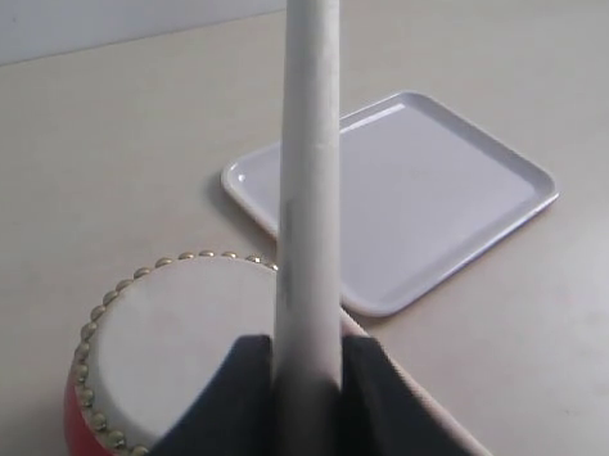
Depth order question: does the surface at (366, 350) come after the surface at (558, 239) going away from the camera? No.
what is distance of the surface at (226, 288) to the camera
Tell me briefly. Around 31.3 cm.
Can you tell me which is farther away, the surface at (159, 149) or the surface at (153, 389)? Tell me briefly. It's the surface at (159, 149).
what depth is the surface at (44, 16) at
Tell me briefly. Approximately 60.2 cm.
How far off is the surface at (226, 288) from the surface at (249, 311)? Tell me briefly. That's roughly 1.8 cm.
